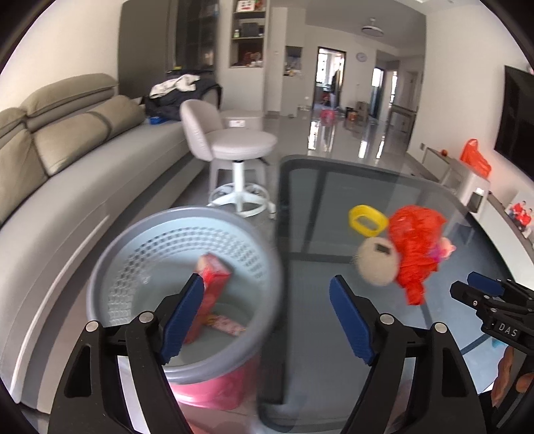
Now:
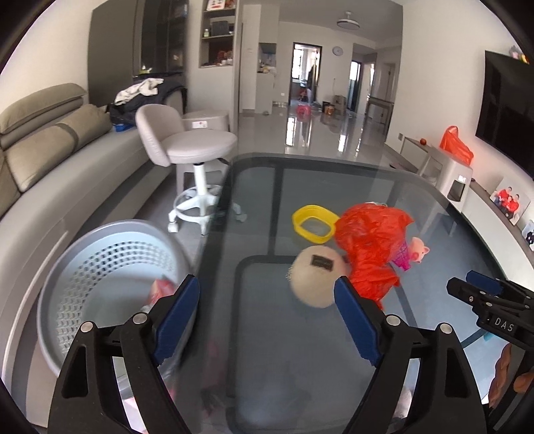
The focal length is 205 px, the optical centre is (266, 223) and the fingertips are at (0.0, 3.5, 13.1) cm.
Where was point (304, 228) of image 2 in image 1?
[358, 223]
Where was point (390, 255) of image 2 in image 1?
[431, 246]
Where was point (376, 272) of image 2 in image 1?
[422, 259]
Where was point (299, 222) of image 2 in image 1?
[353, 219]
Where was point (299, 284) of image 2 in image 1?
[367, 265]
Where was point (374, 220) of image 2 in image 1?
[420, 218]
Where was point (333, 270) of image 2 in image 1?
[391, 256]
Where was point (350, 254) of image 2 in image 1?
[400, 245]
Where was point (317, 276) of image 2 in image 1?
[381, 259]
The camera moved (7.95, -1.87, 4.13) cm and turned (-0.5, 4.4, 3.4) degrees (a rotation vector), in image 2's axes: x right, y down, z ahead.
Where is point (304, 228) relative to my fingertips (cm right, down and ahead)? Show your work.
In image 1: (358, 223)
Lens distortion: too large to triangulate
Depth ≈ 32.5 cm
Right of the camera = (x − centre x) × depth / focal length = (304 − 266) × 32.5 / 205 = 6.0 cm
Down from the camera = (y − centre y) × depth / focal length = (228 − 223) × 32.5 / 205 = 0.8 cm
Offset = (right, down, depth) − fingertips = (6.0, 0.8, 32.5) − (0.0, 3.5, 13.1) = (6.0, -2.7, 19.4) cm
Between the fingers? no
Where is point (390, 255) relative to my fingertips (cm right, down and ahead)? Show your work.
In image 1: (431, 246)
Lens distortion: noticeable, but triangulation still works here
Without the rotation = (431, 246) rotated by (0.5, -4.4, -3.4) degrees = (407, 234)
Disparity in y = 234 − 255 = -21 px
Pixels from centre = 234 − 223 = 11 px
Depth = (focal length × move down − pixels from centre × move ahead) / disparity = (205 × (-1.87) − 11 × 4.13) / (-21) = (-383.35 − 45.43) / (-21) = -428.78 / (-21) = 20.4 cm
Right of the camera ≈ 14.3 cm
Down from the camera ≈ 3.7 cm
Offset = (right, down, depth) − fingertips = (14.3, 3.7, 20.4) − (0.0, 3.5, 13.1) = (14.3, 0.2, 7.3) cm
Between the fingers? no
